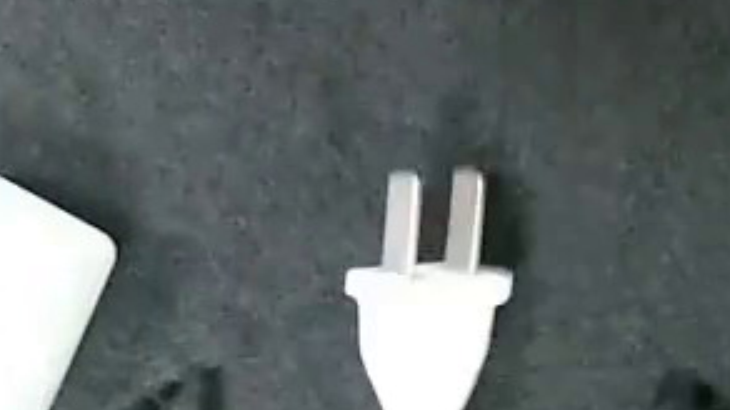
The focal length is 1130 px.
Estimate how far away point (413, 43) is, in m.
0.176
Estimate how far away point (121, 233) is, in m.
0.192
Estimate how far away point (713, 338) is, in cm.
17.2
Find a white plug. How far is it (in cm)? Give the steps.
Pixel: (423, 313)
Opposite edges: (360, 355), (490, 332)
Size in the image = sqrt((490 - 360)^2 + (355 - 332)^2) = 132 px
Actual size ≈ 2.0 cm
Depth = focal length * actual size / size in the image = 1130 * 2.0 / 132 = 17.1 cm
